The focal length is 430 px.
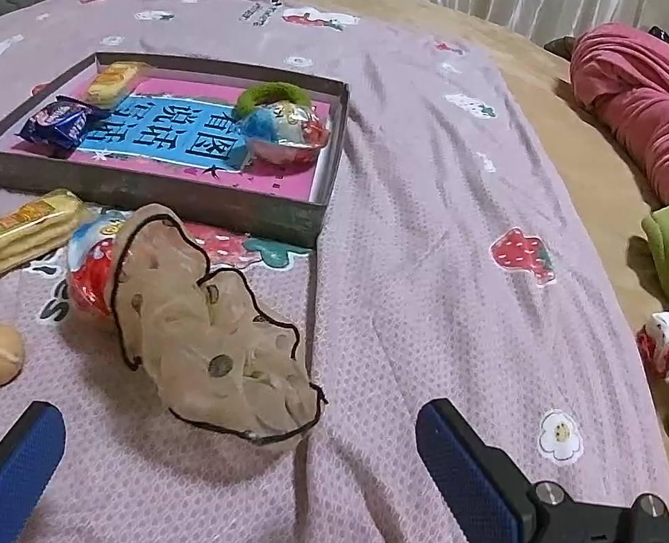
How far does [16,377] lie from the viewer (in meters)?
0.164

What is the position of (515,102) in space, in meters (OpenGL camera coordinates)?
(0.305, 0.266, -0.609)

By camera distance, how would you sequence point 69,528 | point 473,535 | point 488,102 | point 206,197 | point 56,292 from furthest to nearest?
point 488,102 > point 206,197 > point 56,292 > point 69,528 > point 473,535

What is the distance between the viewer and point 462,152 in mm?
427

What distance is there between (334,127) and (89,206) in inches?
9.36

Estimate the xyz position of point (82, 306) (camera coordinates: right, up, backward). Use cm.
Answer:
(-11.6, -1.6, -17.3)

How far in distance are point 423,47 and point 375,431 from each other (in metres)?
0.710

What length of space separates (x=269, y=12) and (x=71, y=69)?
452 mm

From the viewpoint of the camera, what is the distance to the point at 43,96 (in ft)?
1.096

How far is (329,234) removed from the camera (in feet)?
0.952

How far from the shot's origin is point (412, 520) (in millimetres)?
163

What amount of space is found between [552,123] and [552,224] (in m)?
0.350

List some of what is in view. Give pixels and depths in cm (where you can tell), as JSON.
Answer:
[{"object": "clear wrapper", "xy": [90, 275]}, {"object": "shallow grey box", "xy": [149, 199]}, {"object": "dark blue snack packet", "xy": [55, 123], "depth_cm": 29.5}, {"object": "green ring", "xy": [272, 98]}, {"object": "wrapped blue-and-pink toy", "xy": [289, 136], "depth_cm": 31.5}]

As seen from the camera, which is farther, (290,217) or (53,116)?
(53,116)

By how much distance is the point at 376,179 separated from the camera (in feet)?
1.167

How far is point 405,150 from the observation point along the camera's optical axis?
0.402 meters

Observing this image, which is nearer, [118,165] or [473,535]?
[473,535]

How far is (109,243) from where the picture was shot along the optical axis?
17.8cm
